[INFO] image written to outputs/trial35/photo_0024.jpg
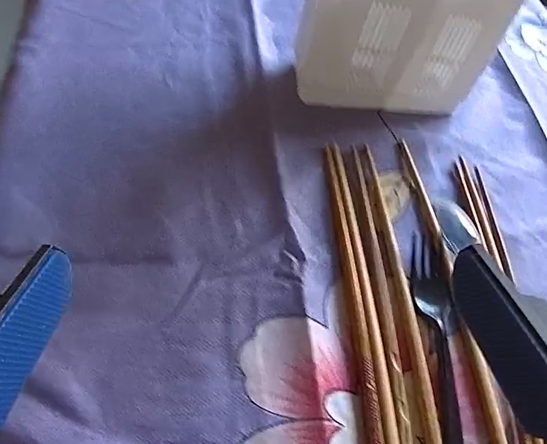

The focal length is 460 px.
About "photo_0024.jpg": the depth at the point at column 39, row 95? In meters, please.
0.292
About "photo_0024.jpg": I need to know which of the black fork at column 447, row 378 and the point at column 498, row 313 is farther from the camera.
black fork at column 447, row 378
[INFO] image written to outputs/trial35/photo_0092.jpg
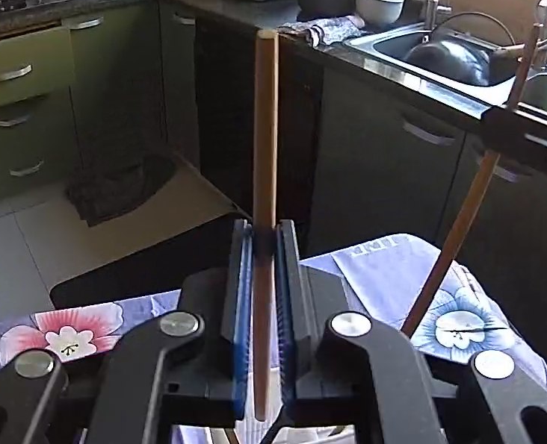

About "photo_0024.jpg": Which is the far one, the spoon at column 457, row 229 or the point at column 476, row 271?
spoon at column 457, row 229
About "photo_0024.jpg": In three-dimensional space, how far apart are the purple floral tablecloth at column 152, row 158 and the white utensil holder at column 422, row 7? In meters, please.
0.194
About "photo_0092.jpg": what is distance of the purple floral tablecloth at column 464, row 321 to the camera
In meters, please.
0.539
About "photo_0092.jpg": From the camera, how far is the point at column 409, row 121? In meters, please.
0.935
